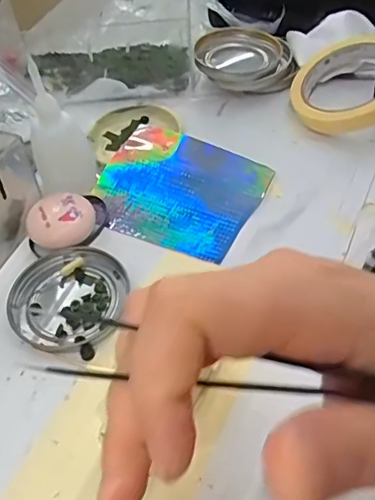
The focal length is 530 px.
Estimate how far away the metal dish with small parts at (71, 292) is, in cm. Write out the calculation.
Edges: (7, 299), (125, 299)
Actual span ≈ 7.9 cm
Apparent span = 125 − 7 = 118 px
Depth = focal length × actual span ÷ apparent span = 530 × 7.9 ÷ 118 = 35.5 cm
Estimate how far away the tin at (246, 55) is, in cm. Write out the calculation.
Edges: (194, 58), (298, 66)
Actual span ≈ 9.7 cm
Apparent span = √((298 − 194)² + (66 − 58)²) = 104 px
Depth = focal length × actual span ÷ apparent span = 530 × 9.7 ÷ 104 = 49.4 cm
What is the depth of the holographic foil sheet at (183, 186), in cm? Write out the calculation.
Edges: (106, 165), (248, 218)
Actual span ≈ 11.8 cm
Apparent span = √((248 − 106)² + (218 − 165)²) = 152 px
Depth = focal length × actual span ÷ apparent span = 530 × 11.8 ÷ 152 = 41.1 cm
